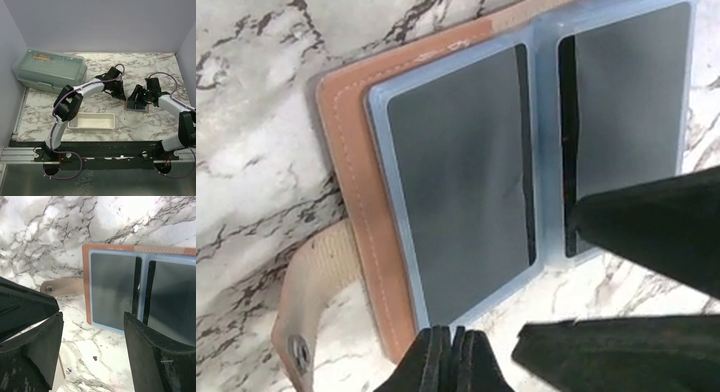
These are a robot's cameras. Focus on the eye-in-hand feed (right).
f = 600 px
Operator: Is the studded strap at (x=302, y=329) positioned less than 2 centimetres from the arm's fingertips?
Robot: no
